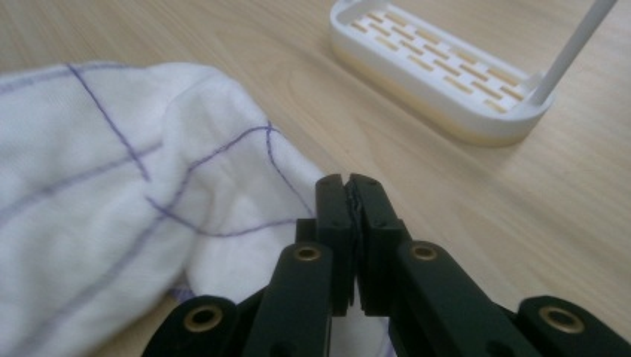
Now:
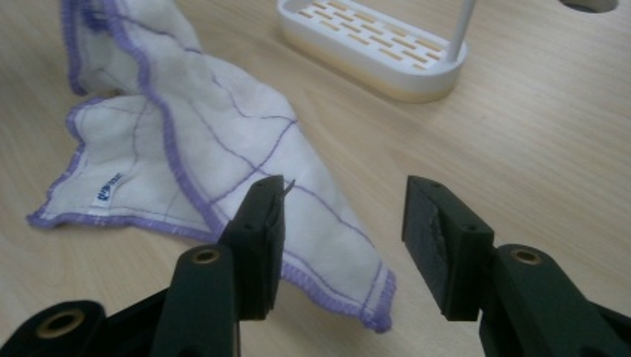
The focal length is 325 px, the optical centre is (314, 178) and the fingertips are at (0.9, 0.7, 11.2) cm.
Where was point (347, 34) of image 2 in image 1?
[407, 56]
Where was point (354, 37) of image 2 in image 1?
[416, 61]
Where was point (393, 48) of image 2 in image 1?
[461, 77]
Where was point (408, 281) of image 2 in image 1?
out of view
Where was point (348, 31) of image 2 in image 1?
[409, 53]
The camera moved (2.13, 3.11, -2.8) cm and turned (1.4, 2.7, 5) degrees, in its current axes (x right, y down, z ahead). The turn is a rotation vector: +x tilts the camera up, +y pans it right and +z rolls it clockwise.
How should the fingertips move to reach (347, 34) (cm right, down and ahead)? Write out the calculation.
In image 1: (407, 56)
Lens distortion: small
With the camera's turn undone = (407, 56) rotated by (-1.4, -2.7, -5) degrees = (380, 60)
Parallax in x = 380 - 347 = 33 px
Pixels from centre = 380 - 314 = 66 px
Depth = (focal length · move right - pixels from centre · move ahead) / parallax = (325 · 2.13 - 66 · (-2.8)) / 33 = (692.25 - (-184.8)) / 33 = 877.05 / 33 = 26.6 cm
Right of the camera = (x - centre x) · depth / focal length = (347 - 314) · 26.6 / 325 = 2.7 cm
Down from the camera = (y - centre y) · depth / focal length = (34 - 178) · 26.6 / 325 = -11.8 cm
From the fingertips = (right, down, depth) - fingertips = (2.7, -11.8, 26.6) - (0.9, 0.7, 11.2) = (1.8, -12.5, 15.4) cm
Is that point where the fingertips would close? no
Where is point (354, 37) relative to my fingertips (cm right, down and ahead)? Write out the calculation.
In image 1: (416, 61)
Lens distortion: small
With the camera's turn undone = (416, 61) rotated by (-1.4, -2.7, -5) degrees = (389, 64)
Parallax in x = 389 - 354 = 35 px
Pixels from centre = 389 - 314 = 75 px
Depth = (focal length · move right - pixels from centre · move ahead) / parallax = (325 · 2.13 - 75 · (-2.8)) / 35 = (692.25 - (-210)) / 35 = 902.25 / 35 = 25.8 cm
Right of the camera = (x - centre x) · depth / focal length = (354 - 314) · 25.8 / 325 = 3.2 cm
Down from the camera = (y - centre y) · depth / focal length = (37 - 178) · 25.8 / 325 = -11.2 cm
From the fingertips = (right, down, depth) - fingertips = (3.2, -11.2, 25.8) - (0.9, 0.7, 11.2) = (2.3, -11.9, 14.6) cm
Is that point where the fingertips would close? no
